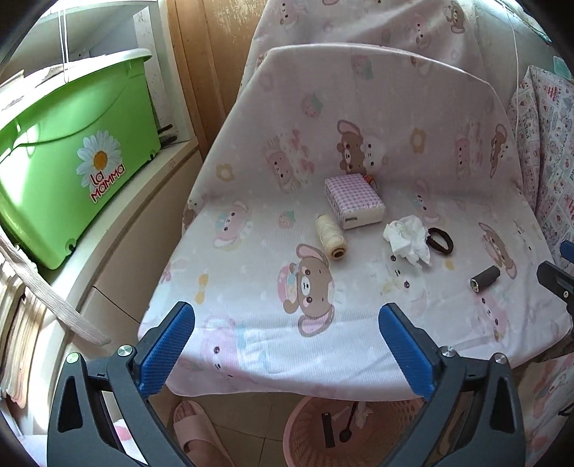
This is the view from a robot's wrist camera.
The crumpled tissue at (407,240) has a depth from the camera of 7.6 inches.
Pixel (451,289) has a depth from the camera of 6.8 inches.
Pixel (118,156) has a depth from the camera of 12.4 inches.
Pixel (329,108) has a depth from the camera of 9.1 inches.
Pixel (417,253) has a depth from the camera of 7.7 inches.
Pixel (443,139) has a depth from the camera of 8.4 inches.
